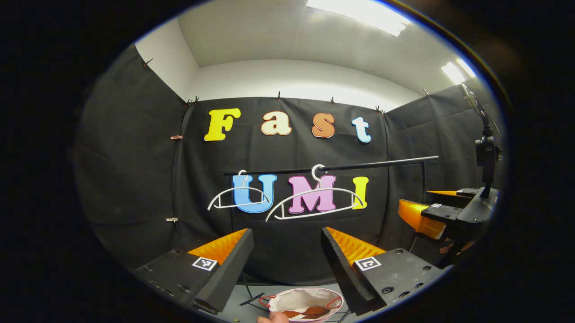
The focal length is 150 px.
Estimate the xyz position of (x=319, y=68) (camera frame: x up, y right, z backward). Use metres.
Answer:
(1.692, 0.518, -1.731)

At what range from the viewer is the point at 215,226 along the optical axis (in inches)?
34.61

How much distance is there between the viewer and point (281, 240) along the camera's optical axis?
88.8cm

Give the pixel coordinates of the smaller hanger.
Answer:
(237,198)

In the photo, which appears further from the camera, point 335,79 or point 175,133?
point 335,79

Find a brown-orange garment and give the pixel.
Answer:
[310, 311]

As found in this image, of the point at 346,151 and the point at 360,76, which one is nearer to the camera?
the point at 346,151

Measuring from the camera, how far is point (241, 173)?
692 millimetres

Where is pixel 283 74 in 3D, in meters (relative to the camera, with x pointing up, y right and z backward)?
(1.431, -0.046, -1.668)

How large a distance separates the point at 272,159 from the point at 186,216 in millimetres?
855

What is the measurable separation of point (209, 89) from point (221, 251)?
2262 millimetres

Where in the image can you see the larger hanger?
(314, 199)

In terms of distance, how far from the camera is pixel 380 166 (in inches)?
15.19

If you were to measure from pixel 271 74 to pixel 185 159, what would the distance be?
168.5 cm

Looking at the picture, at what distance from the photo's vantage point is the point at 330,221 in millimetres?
944

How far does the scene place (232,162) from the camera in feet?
3.33

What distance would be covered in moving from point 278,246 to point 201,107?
1505 mm

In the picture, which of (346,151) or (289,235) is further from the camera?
(346,151)

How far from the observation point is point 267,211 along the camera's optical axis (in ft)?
3.07

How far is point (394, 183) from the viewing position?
1.01m
